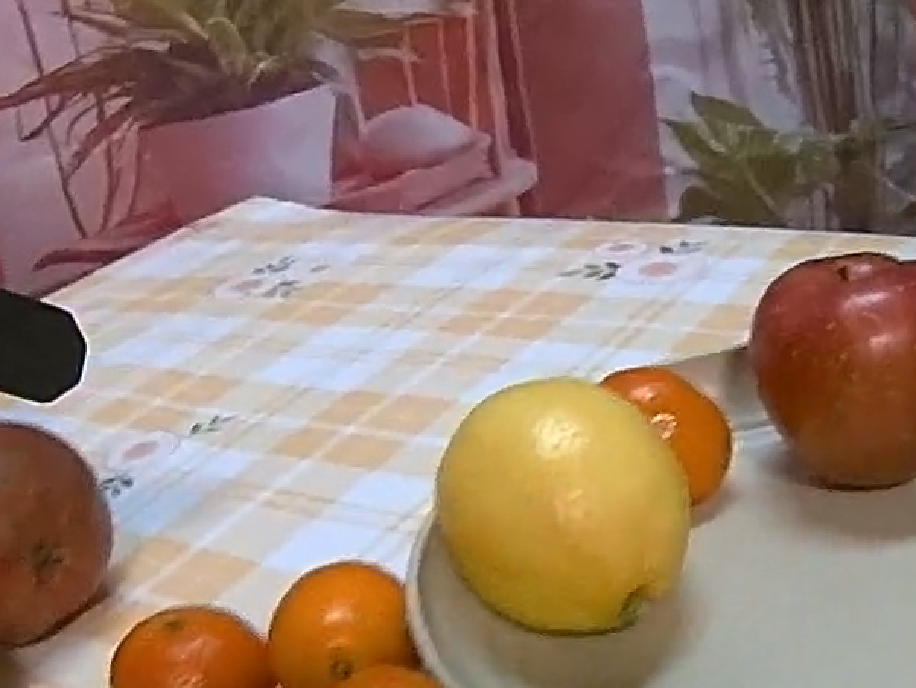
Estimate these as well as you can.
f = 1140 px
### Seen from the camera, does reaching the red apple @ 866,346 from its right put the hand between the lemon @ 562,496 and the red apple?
no

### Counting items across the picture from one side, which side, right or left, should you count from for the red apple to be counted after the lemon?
left

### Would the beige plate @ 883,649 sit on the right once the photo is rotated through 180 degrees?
no

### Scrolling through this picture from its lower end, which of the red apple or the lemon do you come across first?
the lemon

